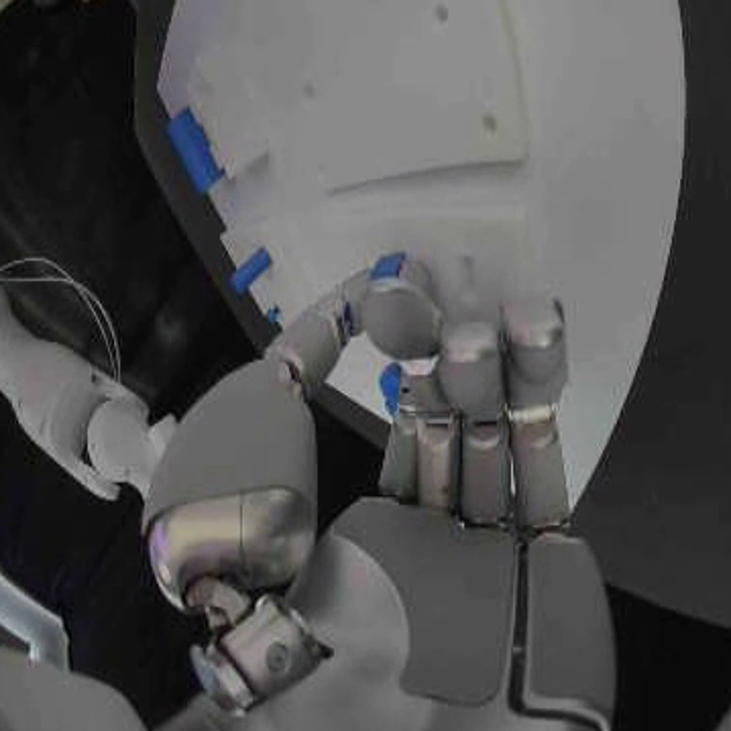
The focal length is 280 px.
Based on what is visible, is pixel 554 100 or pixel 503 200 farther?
pixel 503 200

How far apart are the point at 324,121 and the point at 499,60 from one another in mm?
82

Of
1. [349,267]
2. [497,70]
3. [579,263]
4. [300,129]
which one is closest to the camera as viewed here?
[497,70]

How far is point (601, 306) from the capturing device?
0.09 meters

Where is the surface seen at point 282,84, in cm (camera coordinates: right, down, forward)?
(-4.3, -11.3, 10.9)

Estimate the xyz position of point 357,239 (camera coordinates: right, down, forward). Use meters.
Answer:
(-0.005, -0.056, 0.147)

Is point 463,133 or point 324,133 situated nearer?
point 463,133

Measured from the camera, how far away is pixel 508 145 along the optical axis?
7.0 centimetres

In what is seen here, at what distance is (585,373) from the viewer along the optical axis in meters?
0.11

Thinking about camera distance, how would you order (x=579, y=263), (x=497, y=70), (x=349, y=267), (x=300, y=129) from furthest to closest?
1. (x=349, y=267)
2. (x=300, y=129)
3. (x=579, y=263)
4. (x=497, y=70)

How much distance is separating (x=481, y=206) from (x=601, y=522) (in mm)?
231

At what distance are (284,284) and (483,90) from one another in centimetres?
21.5

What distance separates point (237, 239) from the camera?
0.26 meters

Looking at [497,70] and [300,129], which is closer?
[497,70]

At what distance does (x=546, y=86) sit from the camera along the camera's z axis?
0.06 metres

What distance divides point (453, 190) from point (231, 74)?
14.5 cm

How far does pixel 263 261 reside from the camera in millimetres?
221

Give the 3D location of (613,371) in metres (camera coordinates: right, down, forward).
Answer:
(0.113, 0.004, 0.096)

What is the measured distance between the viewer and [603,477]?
0.466ft

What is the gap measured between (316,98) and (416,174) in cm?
5.5

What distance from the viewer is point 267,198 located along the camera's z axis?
0.19 meters

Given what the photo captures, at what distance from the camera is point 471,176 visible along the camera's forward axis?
0.303 ft

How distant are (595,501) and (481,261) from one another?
18.5 centimetres
